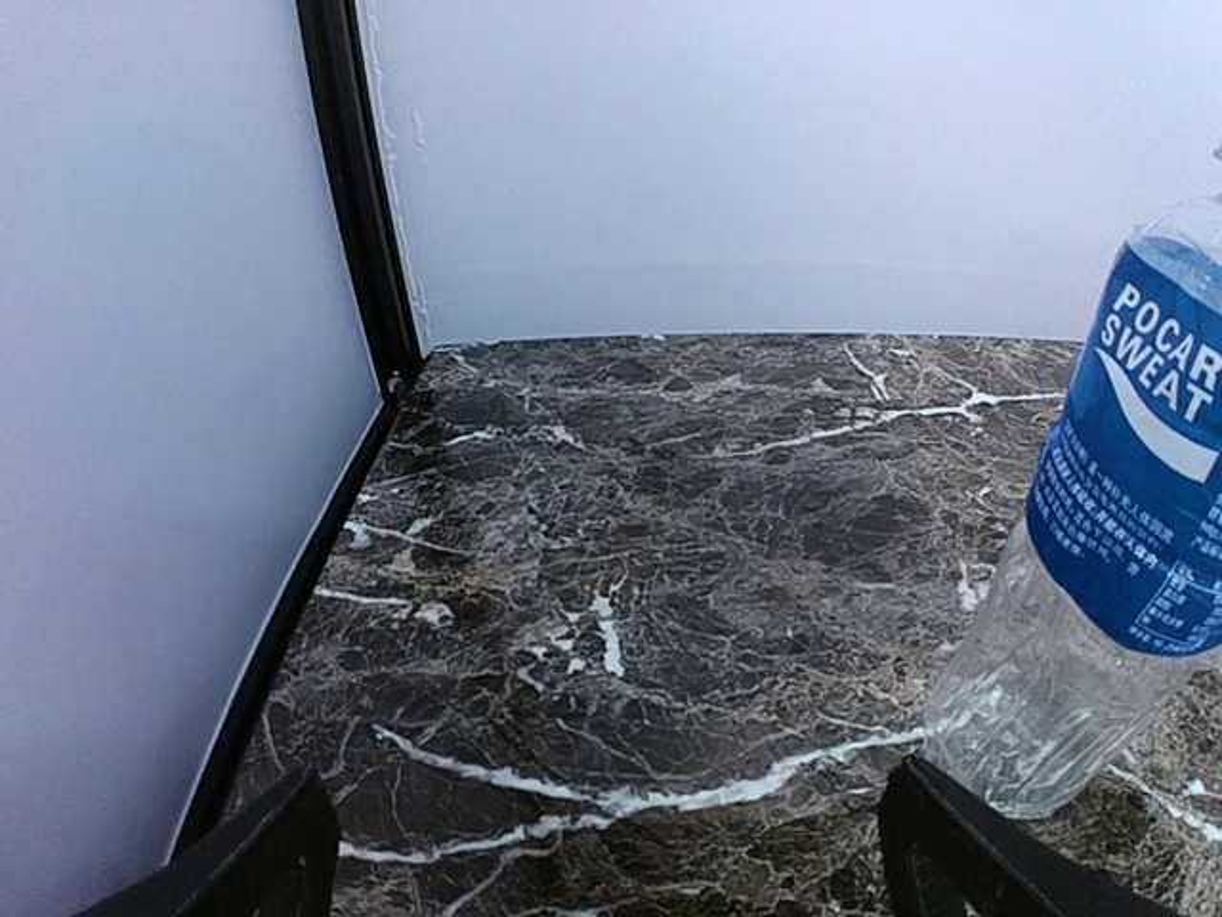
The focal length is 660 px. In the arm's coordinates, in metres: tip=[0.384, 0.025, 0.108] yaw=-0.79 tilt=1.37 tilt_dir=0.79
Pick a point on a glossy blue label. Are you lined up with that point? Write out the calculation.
Glossy blue label: at (1127, 491)
Spot straight below the gripper: below the image
Error right in the image ≈ 0.099 m
Error up in the image ≈ 0.030 m
Image right, in the arm's axes = (cos(yaw), sin(yaw)) = (cos(-0.79), sin(-0.79)) = (0.704, -0.710)
Image up, in the arm's axes = (-sin(yaw), cos(yaw)) = (0.710, 0.704)
Move = error right · image right + error up · image up = 0.099 · (0.704, -0.710) + 0.030 · (0.710, 0.704) = (0.091, -0.049) m
Goal = tip + move = (0.384, 0.025) + (0.091, -0.049) = (0.475, -0.024) m
Distance to move = √(0.091² + (-0.049)²) = 0.103 m
Lined up (within 0.02 m)? 0.103 ≥ 0.02, so no
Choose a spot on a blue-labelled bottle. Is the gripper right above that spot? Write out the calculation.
Blue-labelled bottle: at (1096, 621)
Spot straight below the gripper: below the image
Error right in the image ≈ 0.102 m
Error up in the image ≈ 0.023 m
Image right, in the arm's axes = (cos(yaw), sin(yaw)) = (cos(-0.79), sin(-0.79)) = (0.704, -0.710)
Image up, in the arm's axes = (-sin(yaw), cos(yaw)) = (0.710, 0.704)
Move = error right · image right + error up · image up = 0.102 · (0.704, -0.710) + 0.023 · (0.710, 0.704) = (0.088, -0.056) m
Goal = tip + move = (0.384, 0.025) + (0.088, -0.056) = (0.472, -0.031) m
Distance to move = √(0.088² + (-0.056)²) = 0.104 m
Lined up (within 0.02 m)? 0.104 ≥ 0.02, so no
